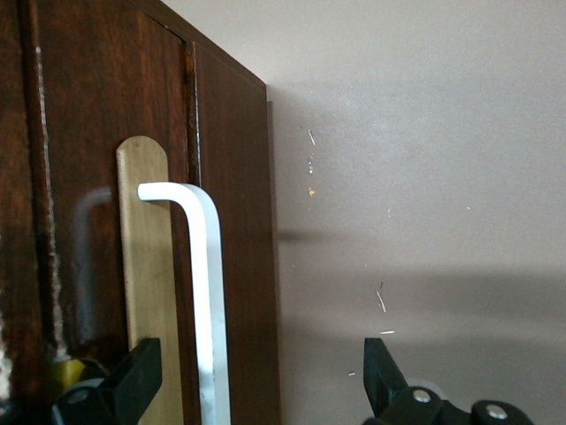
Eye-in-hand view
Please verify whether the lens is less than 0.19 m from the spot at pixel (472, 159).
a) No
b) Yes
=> a) No
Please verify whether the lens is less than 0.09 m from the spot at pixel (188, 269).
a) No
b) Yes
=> a) No
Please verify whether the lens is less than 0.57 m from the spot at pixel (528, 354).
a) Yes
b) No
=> a) Yes
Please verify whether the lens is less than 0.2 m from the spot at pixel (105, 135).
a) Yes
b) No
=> a) Yes
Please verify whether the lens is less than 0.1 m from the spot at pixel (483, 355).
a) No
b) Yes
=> a) No
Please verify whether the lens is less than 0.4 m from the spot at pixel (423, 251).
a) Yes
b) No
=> a) Yes
